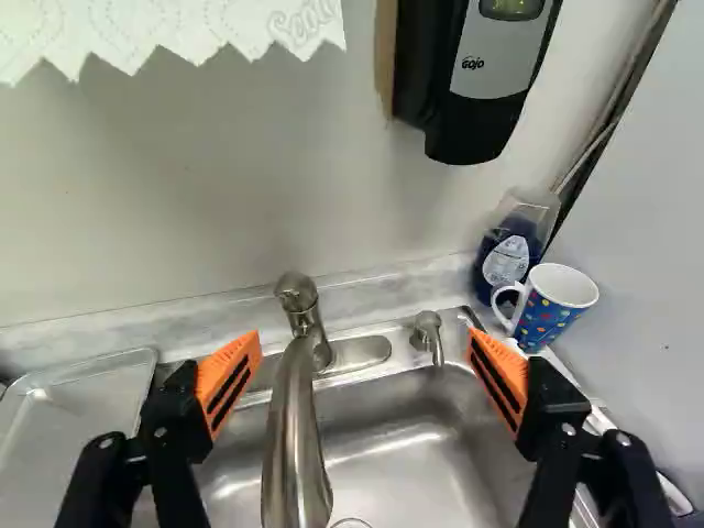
**How far should the jaws open to grab the cup?
a: 0.090 m
b: 0.197 m**
a

**Kindly provide the distance between the cup at <558, 292> and the soap bottle at <512, 248>.
a: 0.041 m
b: 0.088 m
c: 0.009 m
d: 0.019 m**
b

**Give me the depth of the faucet at <297, 494>.
a: 0.088 m
b: 0.045 m
c: 0.343 m
d: 0.174 m**
d

